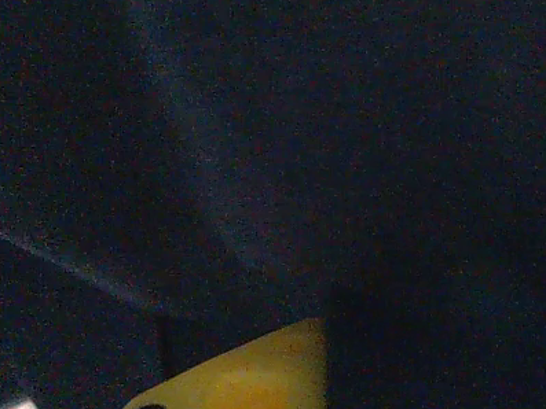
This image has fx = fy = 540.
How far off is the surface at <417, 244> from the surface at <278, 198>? About 2.0 centimetres
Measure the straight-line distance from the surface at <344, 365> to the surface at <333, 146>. About 3.0 centimetres
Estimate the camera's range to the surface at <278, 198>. About 7.4 centimetres
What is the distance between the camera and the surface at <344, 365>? About 7.5 centimetres
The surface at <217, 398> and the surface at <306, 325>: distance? About 2.1 centimetres
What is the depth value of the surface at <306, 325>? About 8.8 centimetres
